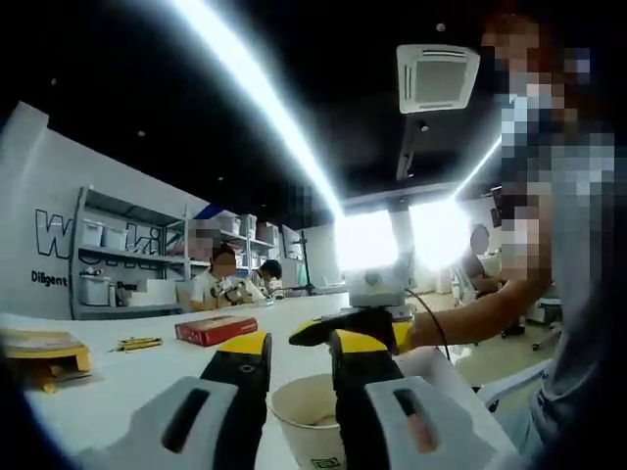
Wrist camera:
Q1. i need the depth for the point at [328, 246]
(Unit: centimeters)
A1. 512.6 cm

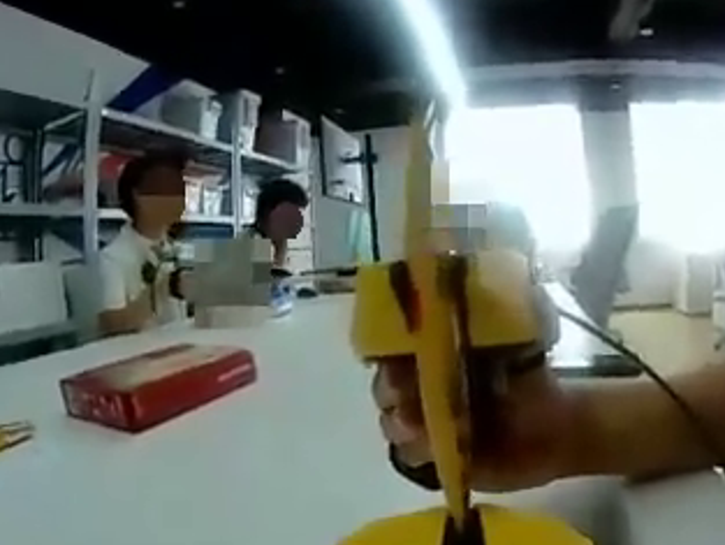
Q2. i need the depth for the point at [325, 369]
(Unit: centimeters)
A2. 74.0 cm

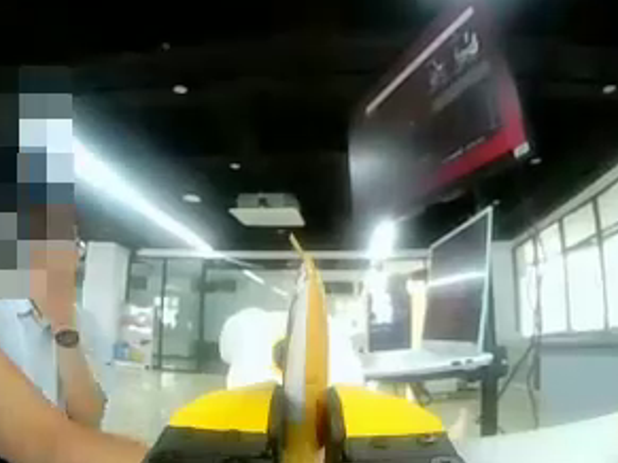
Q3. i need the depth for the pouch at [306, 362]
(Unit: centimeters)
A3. 10.9 cm

